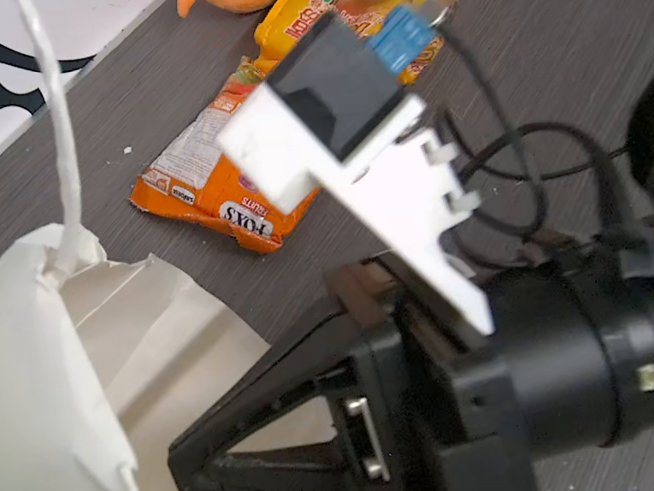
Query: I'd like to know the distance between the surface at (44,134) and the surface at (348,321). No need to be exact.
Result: around 0.42 metres
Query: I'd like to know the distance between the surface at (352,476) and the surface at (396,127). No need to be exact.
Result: around 0.10 metres
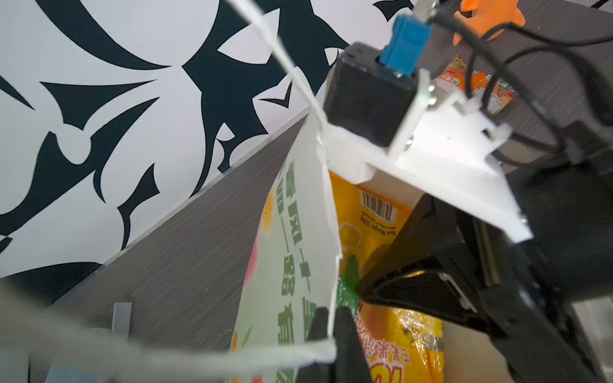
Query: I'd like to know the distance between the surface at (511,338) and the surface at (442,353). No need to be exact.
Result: around 0.14 metres
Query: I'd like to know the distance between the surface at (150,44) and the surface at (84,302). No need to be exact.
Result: around 0.40 metres
